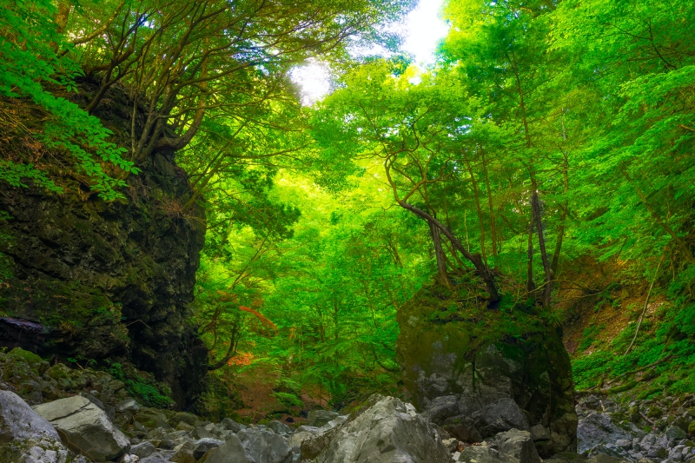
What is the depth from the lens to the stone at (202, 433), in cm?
566.0
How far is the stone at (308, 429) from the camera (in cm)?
676.4
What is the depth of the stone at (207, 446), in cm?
448.4
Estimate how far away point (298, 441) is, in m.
5.412
